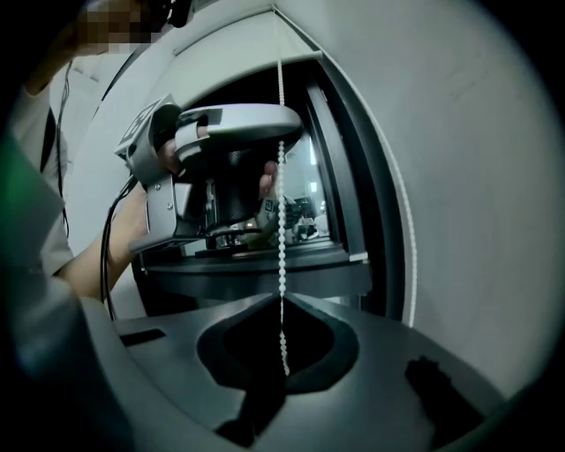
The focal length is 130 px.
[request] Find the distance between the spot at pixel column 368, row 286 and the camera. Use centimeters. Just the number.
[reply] 22.5
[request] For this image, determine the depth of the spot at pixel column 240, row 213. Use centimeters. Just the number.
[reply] 14.4
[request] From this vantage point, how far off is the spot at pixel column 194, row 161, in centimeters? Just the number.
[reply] 11.1
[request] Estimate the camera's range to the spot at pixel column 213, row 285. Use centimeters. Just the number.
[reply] 29.7
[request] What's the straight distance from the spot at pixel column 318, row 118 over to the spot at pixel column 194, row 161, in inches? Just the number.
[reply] 10.1
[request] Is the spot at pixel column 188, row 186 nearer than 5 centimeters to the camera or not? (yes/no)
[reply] No
